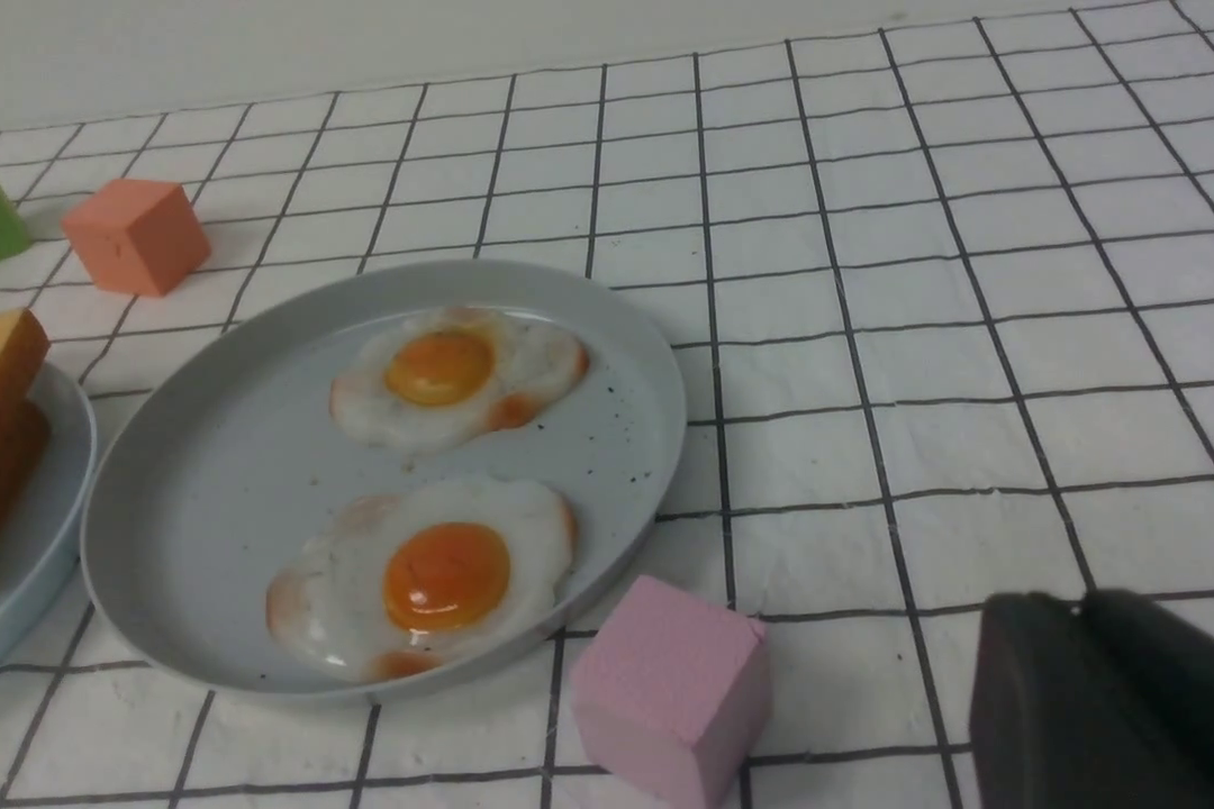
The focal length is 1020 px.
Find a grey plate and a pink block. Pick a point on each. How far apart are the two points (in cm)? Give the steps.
Grey plate: at (196, 471), depth ≈ 34.5 cm
Pink block: at (670, 685), depth ≈ 22.6 cm
Gap in the image plane ≈ 16.4 cm
Depth gap = 34.5 - 22.6 = 11.9 cm
Total distance = √(gap in the image plane² + depth gap²) = √(16.4² + 11.9²) = 20.3 cm
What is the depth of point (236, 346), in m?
0.37
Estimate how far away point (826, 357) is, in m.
0.35
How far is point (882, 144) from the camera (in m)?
0.45
